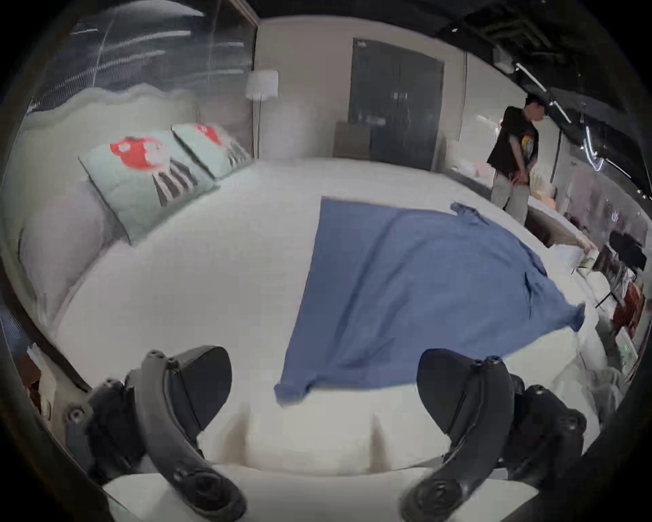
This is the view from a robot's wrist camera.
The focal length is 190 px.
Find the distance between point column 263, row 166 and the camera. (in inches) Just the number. 37.6
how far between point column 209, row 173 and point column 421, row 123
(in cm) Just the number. 300.8
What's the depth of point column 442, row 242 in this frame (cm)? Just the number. 37.3
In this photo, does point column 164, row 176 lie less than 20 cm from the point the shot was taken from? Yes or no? no
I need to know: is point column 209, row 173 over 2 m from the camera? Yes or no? no
